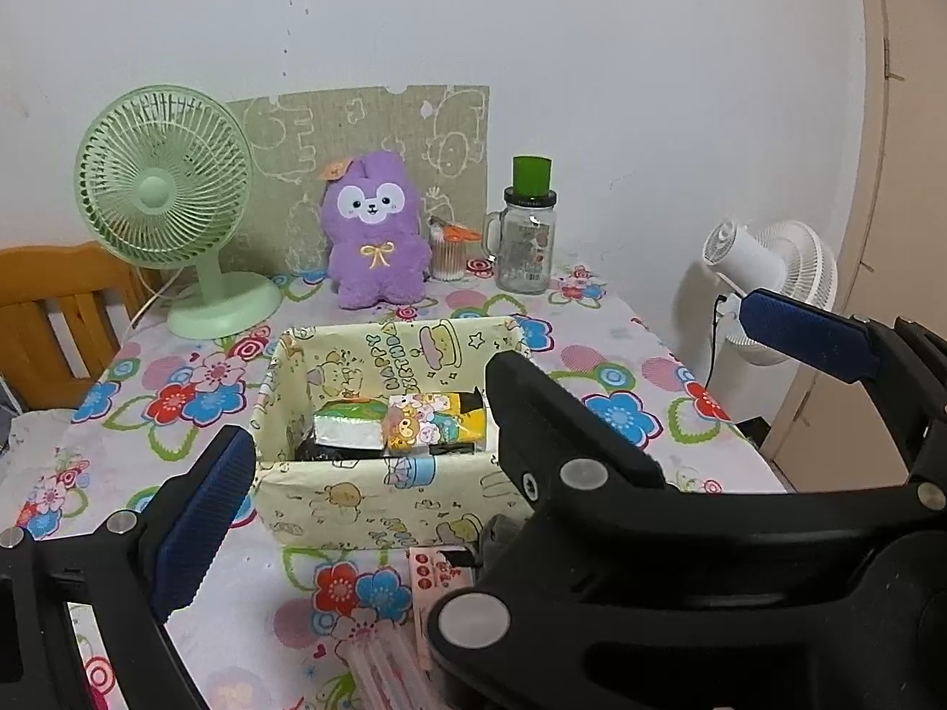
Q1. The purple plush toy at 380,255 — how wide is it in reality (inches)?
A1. 4.8 in

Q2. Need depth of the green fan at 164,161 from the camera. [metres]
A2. 0.381 m

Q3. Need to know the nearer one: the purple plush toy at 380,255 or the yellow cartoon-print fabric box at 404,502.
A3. the yellow cartoon-print fabric box

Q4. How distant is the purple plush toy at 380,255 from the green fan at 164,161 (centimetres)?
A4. 29.1 cm

